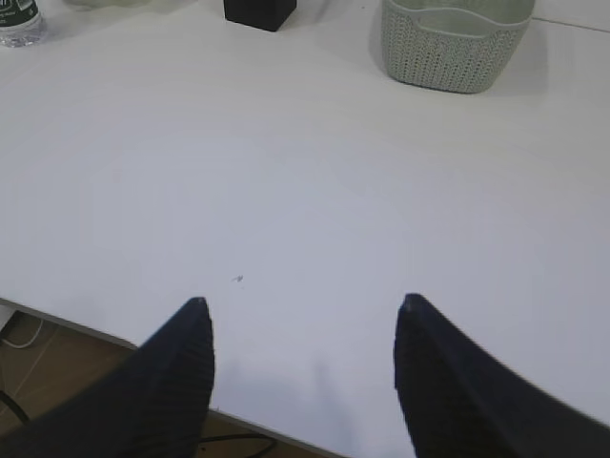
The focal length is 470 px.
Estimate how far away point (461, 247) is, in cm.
39.6
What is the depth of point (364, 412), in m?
0.313
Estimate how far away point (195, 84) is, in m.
0.525
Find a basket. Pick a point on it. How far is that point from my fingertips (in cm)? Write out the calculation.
Where the fingertips would meet: at (302, 308), depth ≈ 12.1 cm
Basket: at (456, 43), depth ≈ 47.3 cm
Ahead = object depth - fingertip depth = 47.3 - 12.1 = 35.2 cm
Right of the fingertips ≈ 15.1 cm
Down from the fingertips ≈ -19.3 cm
Straight-line distance = √(ahead² + right² + down²) = √(35.2² + 15.1² + (-19.3)²) = 42.9 cm
